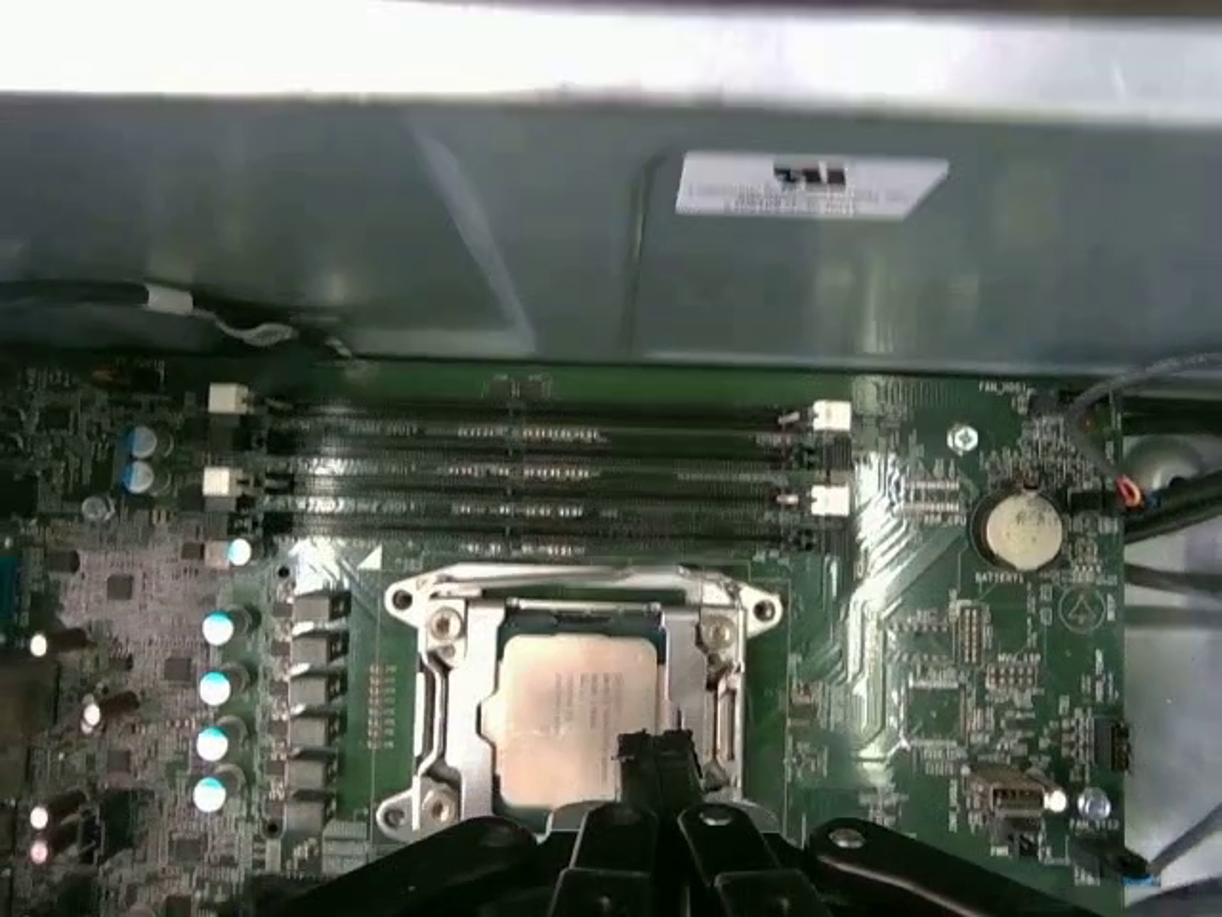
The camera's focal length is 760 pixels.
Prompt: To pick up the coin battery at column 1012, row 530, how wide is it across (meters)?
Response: 0.023m

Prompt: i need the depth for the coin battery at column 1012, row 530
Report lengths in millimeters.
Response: 193mm

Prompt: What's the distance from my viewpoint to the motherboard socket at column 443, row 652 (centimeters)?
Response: 19.4cm

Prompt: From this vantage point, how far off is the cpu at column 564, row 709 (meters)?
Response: 0.188m

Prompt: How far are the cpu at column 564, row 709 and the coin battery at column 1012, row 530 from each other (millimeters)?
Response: 123mm

